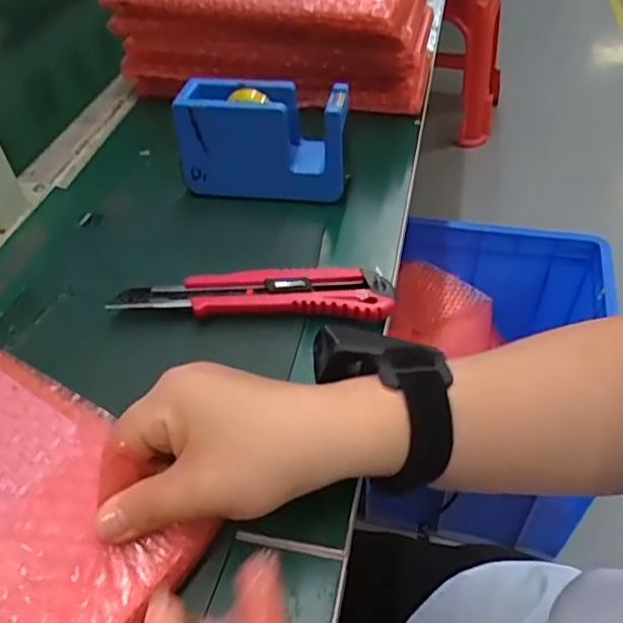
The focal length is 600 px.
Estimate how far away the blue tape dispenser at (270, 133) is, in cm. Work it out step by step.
Opposite edges: (176, 140), (343, 140)
Actual span across the line of sight ≈ 13.1 cm
Span in pixels = 343 − 176 = 167 px
Distance = focal length × actual span ÷ span in pixels = 600 × 13.1 ÷ 167 = 47.1 cm
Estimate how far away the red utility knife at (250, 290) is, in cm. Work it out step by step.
Opposite edges: (117, 294), (395, 299)
Actual span across the line of sight ≈ 18.2 cm
Span in pixels = √((395 − 117)² + (299 − 294)²) = 278 px
Distance = focal length × actual span ÷ span in pixels = 600 × 18.2 ÷ 278 = 39.3 cm
